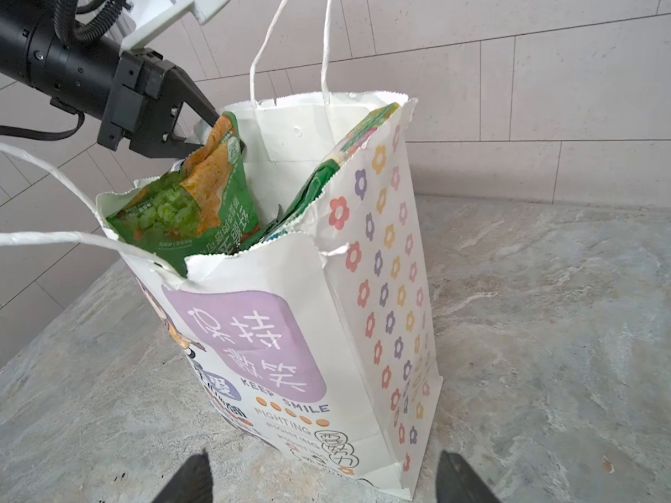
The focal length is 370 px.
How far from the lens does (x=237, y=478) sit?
1.160ft

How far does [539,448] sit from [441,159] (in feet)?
1.269

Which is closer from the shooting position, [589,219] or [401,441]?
[401,441]

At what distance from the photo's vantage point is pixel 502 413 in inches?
13.33

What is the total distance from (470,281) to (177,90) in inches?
14.30

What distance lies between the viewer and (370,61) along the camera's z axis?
53.5 cm

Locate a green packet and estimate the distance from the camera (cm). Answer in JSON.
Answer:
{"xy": [184, 203], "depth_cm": 25.3}

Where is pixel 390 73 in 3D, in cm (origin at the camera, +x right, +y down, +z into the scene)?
(7.5, -23.2, 53.2)

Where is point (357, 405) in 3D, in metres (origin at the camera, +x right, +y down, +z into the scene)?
(0.012, 0.085, 0.217)

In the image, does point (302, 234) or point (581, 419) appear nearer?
point (302, 234)

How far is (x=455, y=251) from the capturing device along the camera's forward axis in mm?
496

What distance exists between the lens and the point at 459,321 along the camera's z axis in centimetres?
41.9

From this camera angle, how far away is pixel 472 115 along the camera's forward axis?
0.515 metres

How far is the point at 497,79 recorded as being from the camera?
0.473m

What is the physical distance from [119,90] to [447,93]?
398mm

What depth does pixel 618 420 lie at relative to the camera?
0.312 meters

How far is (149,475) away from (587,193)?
24.25 inches

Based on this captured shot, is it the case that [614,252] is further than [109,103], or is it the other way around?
[614,252]
